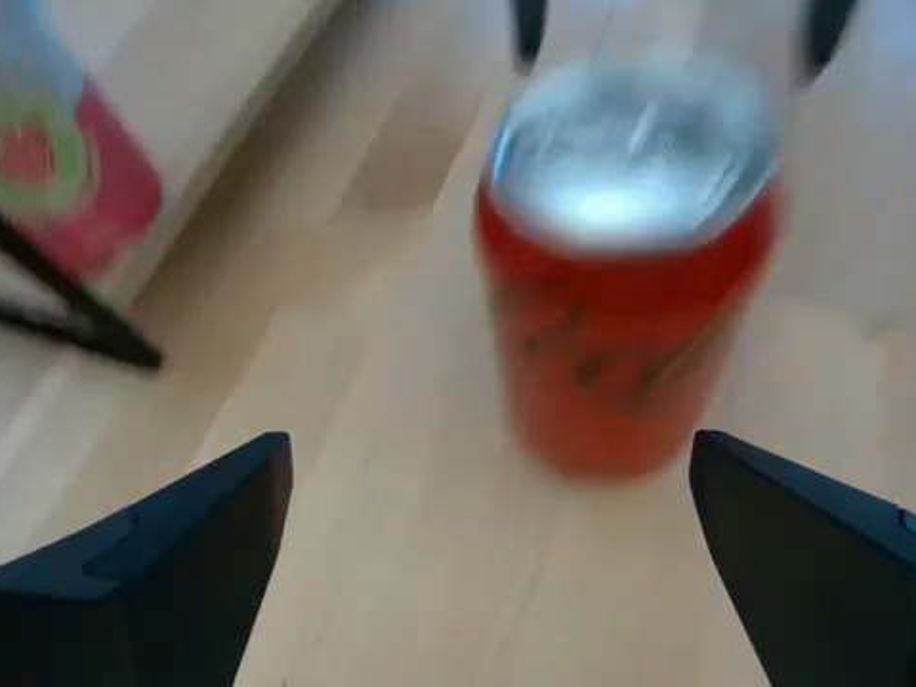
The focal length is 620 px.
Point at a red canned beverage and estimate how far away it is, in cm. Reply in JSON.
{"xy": [628, 193], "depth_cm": 13.0}
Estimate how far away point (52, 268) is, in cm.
20.9
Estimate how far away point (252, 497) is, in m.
0.087
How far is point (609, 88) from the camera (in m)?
0.146
